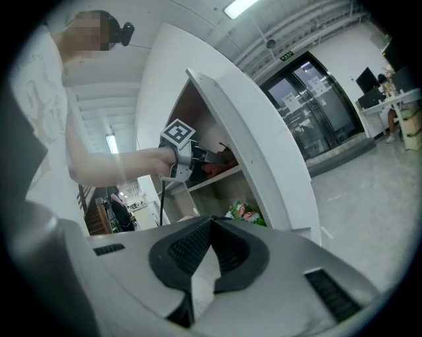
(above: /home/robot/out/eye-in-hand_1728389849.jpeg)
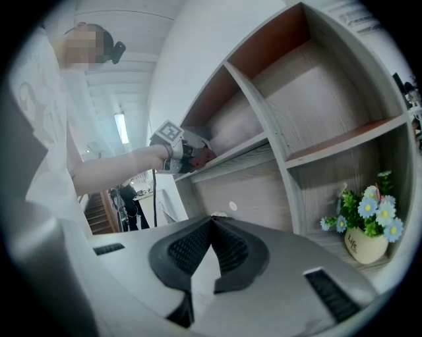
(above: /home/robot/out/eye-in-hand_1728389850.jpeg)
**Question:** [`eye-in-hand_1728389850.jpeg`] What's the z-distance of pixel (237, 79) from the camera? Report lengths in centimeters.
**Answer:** 17.6

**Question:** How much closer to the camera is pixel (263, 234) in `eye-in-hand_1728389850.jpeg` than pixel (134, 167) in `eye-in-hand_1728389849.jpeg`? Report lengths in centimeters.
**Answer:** 12.9

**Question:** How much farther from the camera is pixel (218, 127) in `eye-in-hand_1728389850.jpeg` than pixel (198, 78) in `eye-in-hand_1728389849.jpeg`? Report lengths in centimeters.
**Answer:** 20.0

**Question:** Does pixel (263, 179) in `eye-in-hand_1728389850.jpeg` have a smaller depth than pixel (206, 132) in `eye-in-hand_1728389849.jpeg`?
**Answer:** yes

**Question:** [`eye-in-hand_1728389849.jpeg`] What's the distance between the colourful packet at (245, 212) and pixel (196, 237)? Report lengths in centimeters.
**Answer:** 21.4

